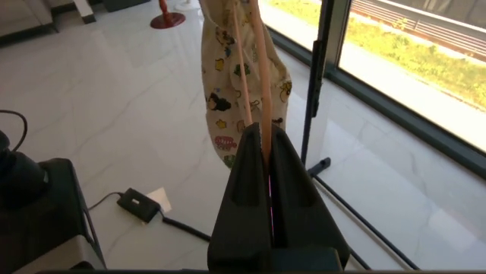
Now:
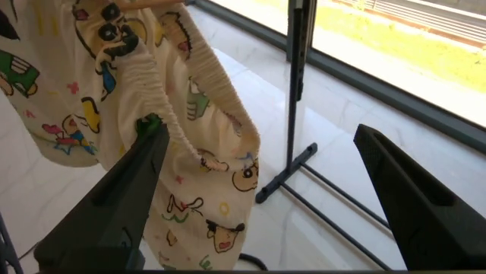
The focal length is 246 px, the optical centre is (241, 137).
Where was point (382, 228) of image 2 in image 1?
[383, 244]
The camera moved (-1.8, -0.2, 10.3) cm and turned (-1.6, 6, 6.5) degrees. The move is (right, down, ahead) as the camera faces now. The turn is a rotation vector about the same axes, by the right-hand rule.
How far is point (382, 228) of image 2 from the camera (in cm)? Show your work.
In image 1: (383, 244)
Lens distortion: small
With the camera's turn undone = (383, 244) rotated by (1.6, -6, -6.5) degrees = (359, 216)
Parallax in x = 359 - 382 = -23 px
Pixels from centre = 359 - 241 = 118 px
Depth = (focal length * move right - pixels from centre * move ahead) / parallax = (246 * (-1.8) - 118 * 10.3) / (-23) = (-442.8 - 1215.4) / (-23) = -1658.2 / (-23) = 72.1 cm
